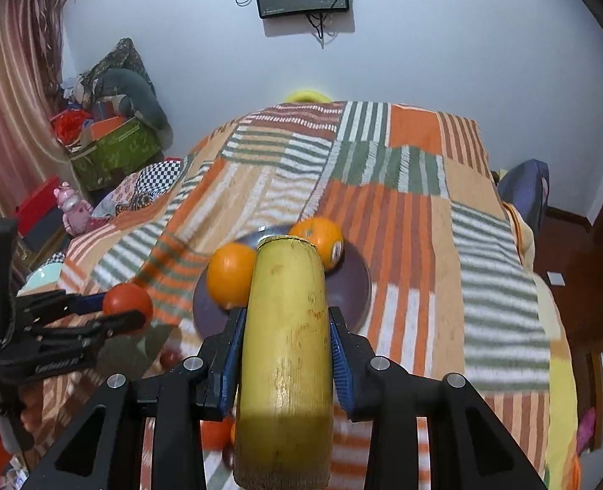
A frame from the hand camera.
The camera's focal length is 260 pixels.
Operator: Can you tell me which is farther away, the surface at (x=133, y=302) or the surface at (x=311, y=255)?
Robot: The surface at (x=133, y=302)
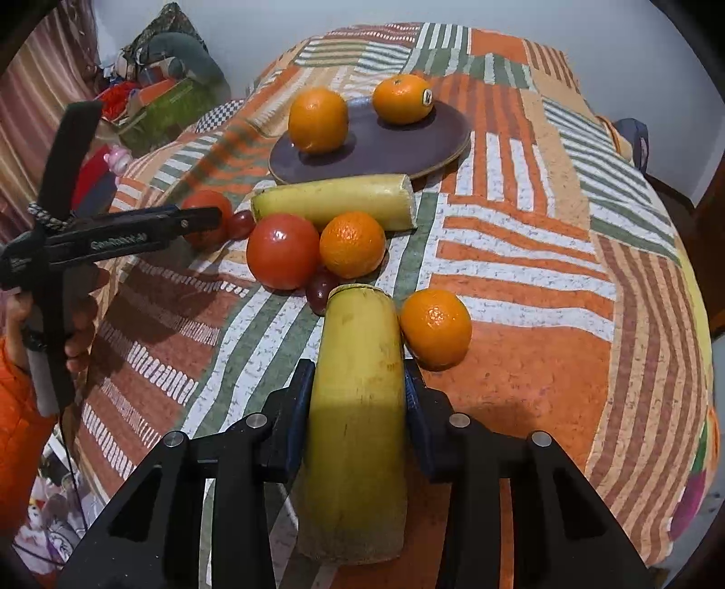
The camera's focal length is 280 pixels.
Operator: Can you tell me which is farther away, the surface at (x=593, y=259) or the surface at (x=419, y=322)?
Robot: The surface at (x=593, y=259)
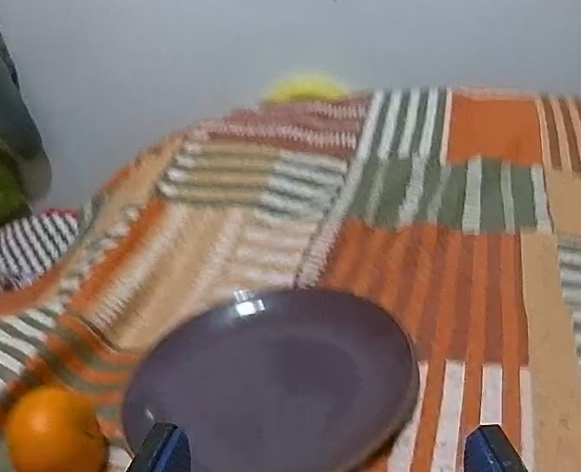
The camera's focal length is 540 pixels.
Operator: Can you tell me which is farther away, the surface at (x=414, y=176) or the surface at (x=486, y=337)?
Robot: The surface at (x=414, y=176)
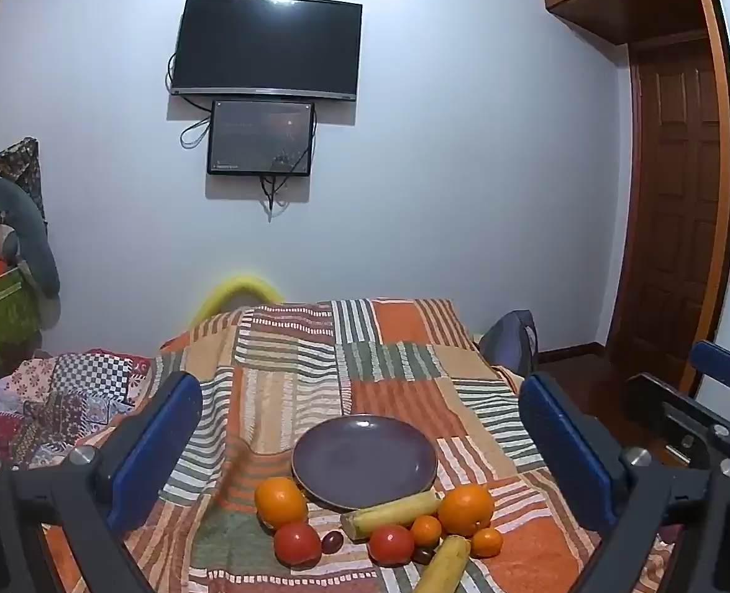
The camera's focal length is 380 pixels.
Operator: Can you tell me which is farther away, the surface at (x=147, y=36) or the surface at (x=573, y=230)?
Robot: The surface at (x=573, y=230)
